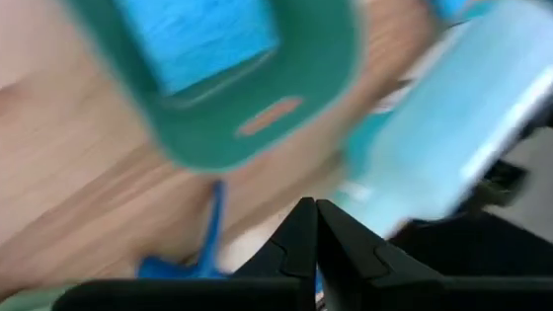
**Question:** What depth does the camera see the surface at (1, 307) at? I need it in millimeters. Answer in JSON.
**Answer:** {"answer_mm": 156}

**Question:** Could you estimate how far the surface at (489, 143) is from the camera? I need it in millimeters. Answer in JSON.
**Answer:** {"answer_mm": 194}

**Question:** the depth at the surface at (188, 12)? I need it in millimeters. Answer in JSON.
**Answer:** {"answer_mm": 146}

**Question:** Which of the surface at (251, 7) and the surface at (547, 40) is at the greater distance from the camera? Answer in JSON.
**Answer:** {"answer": "surface at (547, 40)"}

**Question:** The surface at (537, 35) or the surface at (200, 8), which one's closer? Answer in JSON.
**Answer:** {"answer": "surface at (200, 8)"}

